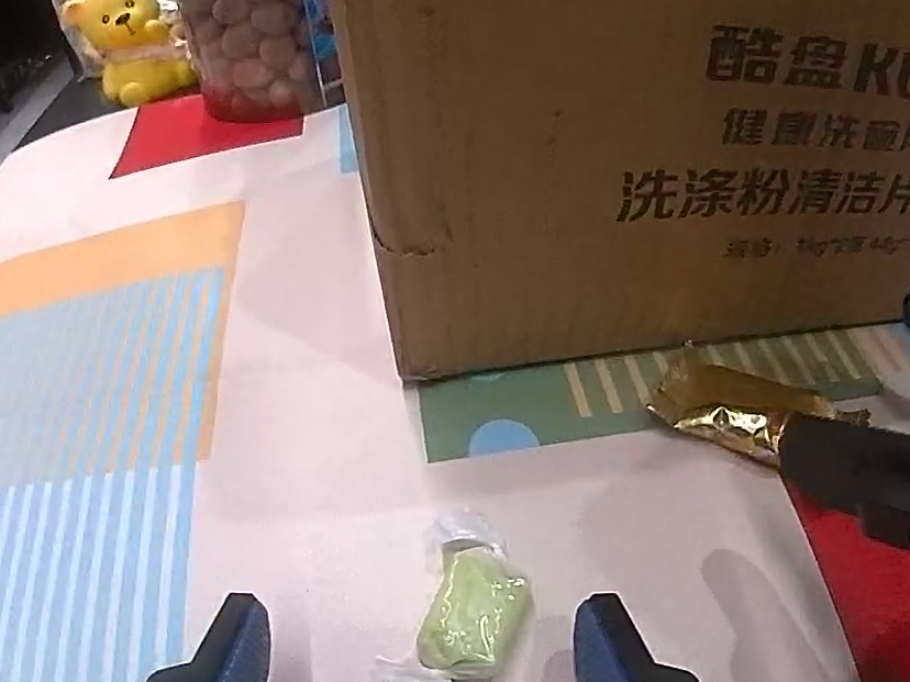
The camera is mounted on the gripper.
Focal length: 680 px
Q: With the camera turning rightward, would whatever is at the centre of the current view leave the shot later or earlier than the yellow bear?
A: later
Q: Tap the yellow bear on its left side, camera view. Does the yellow bear end up closer or farther, relative to the gold-wrapped snack?
A: closer
Q: To slide the gold-wrapped snack toward the centre of the photo, which side of it should I push, left or right?
A: right
Q: Trimming one side off the image so that the part of the cardboard box at 706,42 is cut out, which side goes, the right or left?
A: right
